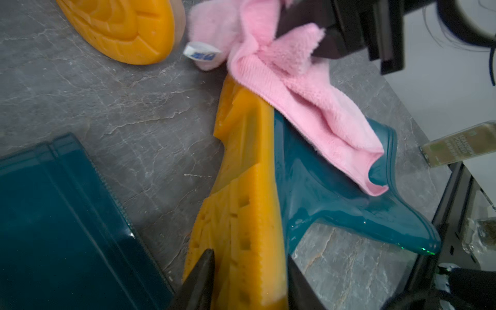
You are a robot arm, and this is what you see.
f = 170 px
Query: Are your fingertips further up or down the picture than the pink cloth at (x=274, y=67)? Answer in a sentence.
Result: The fingertips are further down in the picture.
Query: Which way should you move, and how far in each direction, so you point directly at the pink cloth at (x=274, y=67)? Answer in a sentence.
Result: Move 2.1 cm to the right and 8.5 cm up to align with the pink cloth at (x=274, y=67).
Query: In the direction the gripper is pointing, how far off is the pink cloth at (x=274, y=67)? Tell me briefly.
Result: 8.2 cm more.
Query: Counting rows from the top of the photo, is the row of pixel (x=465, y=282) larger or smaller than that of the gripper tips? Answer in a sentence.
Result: The row number is larger for pixel (x=465, y=282).
